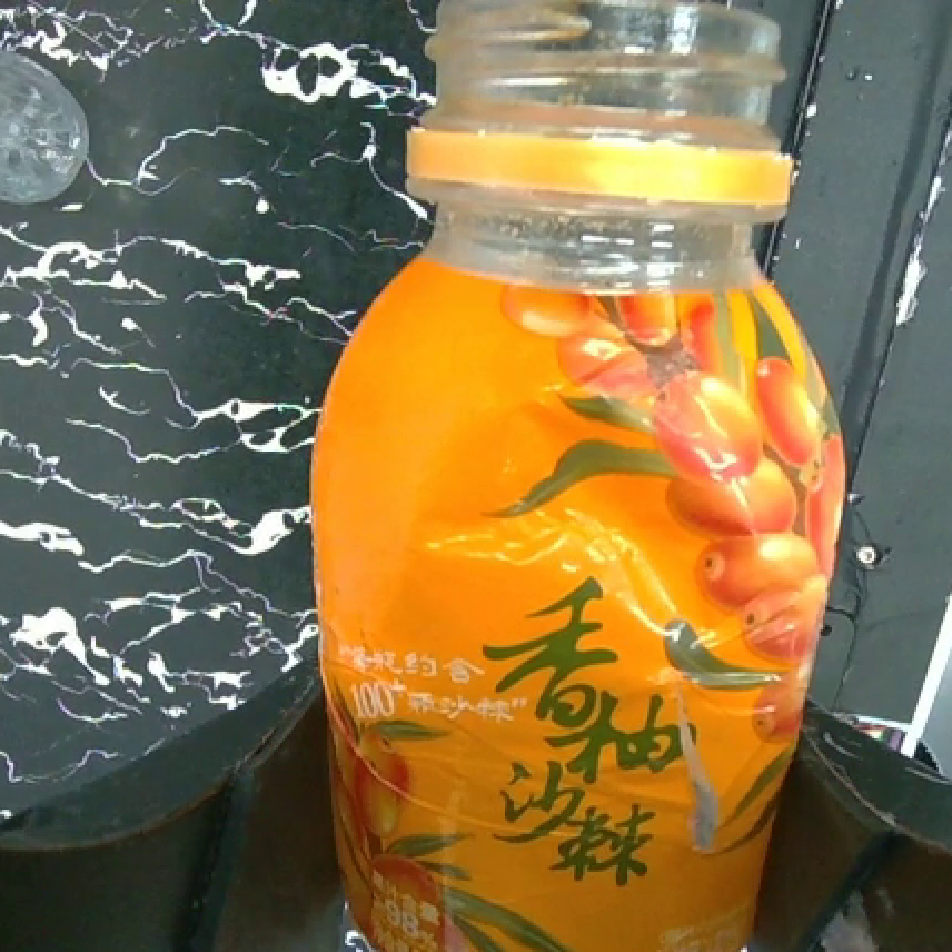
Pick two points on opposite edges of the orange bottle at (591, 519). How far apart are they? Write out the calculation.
Real span ≈ 5.5 cm
Edges: (316, 519), (839, 519)
Apparent span = 839 − 316 = 523 px
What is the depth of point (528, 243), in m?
0.080
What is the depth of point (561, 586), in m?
0.081
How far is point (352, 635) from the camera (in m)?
0.092
